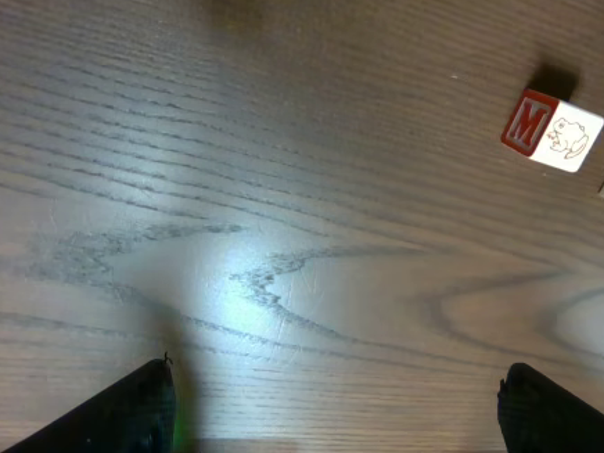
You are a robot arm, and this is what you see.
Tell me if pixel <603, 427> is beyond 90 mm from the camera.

Nope.

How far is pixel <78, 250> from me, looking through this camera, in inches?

Roughly 9.0 in.

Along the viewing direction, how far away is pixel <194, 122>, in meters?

Roughly 0.209 m.

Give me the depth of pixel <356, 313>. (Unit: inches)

Roughly 10.9 in.

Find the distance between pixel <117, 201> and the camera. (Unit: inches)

Roughly 8.7 in.

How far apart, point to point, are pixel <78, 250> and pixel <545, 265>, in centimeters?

Roughly 27.5 cm.

